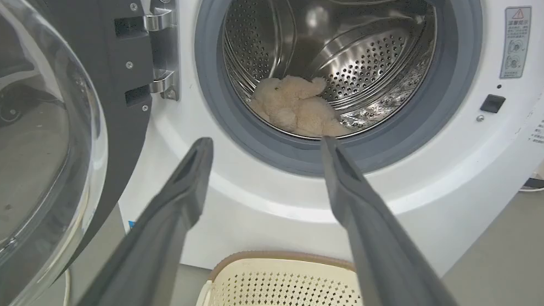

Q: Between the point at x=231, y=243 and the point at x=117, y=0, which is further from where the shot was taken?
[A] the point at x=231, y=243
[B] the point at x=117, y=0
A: [A]
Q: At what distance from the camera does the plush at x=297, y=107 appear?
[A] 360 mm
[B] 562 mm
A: [B]
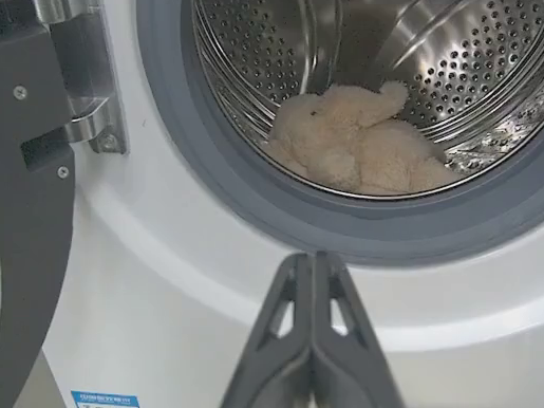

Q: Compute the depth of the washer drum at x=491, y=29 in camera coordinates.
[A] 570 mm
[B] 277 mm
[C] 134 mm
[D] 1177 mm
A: [A]
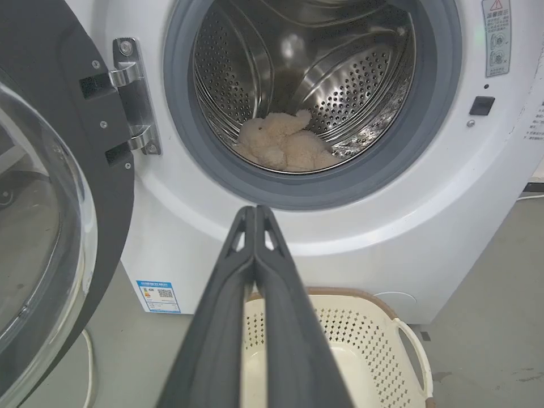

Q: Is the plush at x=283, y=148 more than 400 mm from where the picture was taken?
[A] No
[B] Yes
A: [B]
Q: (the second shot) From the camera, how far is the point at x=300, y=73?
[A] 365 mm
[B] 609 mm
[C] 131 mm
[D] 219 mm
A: [B]
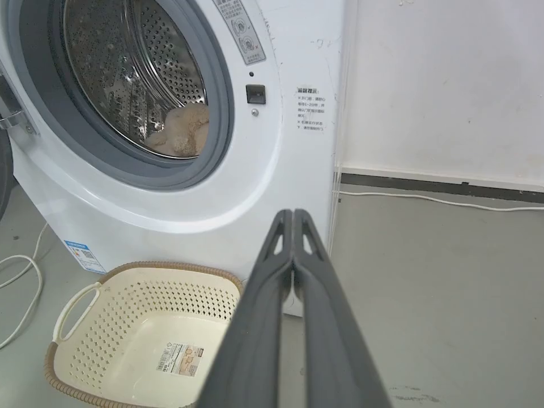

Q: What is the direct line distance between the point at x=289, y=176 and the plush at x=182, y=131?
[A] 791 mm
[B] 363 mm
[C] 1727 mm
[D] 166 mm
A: [B]
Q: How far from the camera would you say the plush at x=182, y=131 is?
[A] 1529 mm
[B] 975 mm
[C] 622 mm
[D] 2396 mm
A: [C]
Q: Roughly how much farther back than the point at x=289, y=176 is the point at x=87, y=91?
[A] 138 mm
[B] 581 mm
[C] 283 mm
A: [A]
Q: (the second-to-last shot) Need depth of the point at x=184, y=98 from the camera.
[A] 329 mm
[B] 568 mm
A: [A]
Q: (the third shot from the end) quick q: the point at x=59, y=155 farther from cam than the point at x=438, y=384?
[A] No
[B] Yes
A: [A]
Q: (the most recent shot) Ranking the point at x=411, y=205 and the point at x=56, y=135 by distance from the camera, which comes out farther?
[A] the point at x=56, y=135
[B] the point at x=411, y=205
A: [B]
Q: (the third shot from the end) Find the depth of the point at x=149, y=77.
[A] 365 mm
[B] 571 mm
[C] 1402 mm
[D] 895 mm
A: [A]
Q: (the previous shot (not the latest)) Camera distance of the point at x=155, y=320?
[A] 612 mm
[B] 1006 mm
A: [A]
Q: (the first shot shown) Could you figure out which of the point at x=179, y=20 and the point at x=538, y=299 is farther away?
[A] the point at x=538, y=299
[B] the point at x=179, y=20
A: [A]
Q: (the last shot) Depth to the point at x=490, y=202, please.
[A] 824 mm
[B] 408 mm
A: [A]
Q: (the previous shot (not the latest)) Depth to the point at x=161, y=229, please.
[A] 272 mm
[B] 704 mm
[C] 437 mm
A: [C]
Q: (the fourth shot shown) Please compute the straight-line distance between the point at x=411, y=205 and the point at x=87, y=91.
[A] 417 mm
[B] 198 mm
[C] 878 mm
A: [C]
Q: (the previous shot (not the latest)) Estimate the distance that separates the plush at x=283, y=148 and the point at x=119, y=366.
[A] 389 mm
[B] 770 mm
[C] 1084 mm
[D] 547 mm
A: [D]
